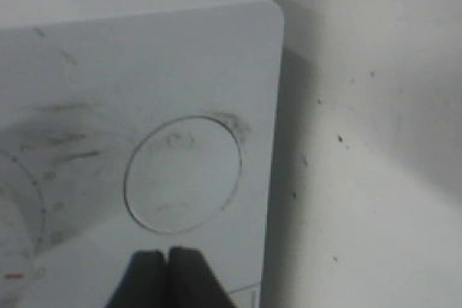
Query: How wide must the gripper open to fit around the round button seen at 183,170 in centimetres? A rough figure will do. Just the number.
Result: 4
Query: how far away is the round button seen at 183,170 from the camera in this shot
Give it in centimetres. A rough figure will do. Just the number.
Result: 16
